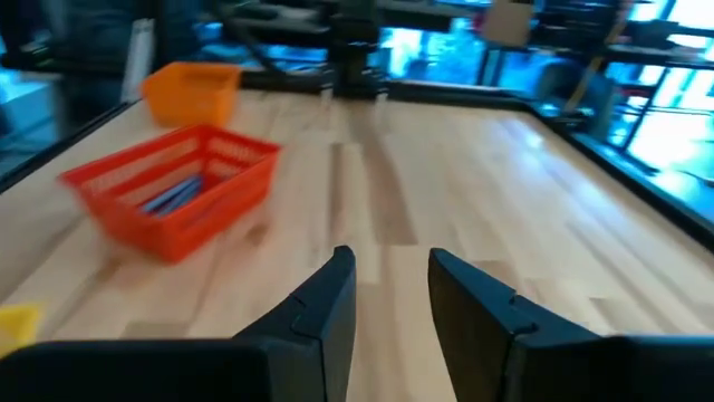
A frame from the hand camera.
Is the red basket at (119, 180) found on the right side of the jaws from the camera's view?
No

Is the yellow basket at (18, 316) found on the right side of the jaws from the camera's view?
No

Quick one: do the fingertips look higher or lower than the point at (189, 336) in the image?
In the image, the fingertips appear higher than the point at (189, 336).

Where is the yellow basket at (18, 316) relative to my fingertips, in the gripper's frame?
It's 18.3 centimeters left, 6.1 centimeters down and 5.0 centimeters forward in the gripper's frame.

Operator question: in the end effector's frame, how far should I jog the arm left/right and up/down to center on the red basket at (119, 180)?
The alignment correction needed for the red basket at (119, 180) in the gripper's own frame is 23.5 centimeters left and 4.2 centimeters down.

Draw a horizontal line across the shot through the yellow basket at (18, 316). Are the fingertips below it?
No.

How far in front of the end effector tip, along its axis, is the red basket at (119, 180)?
Estimated 21.8 centimeters.

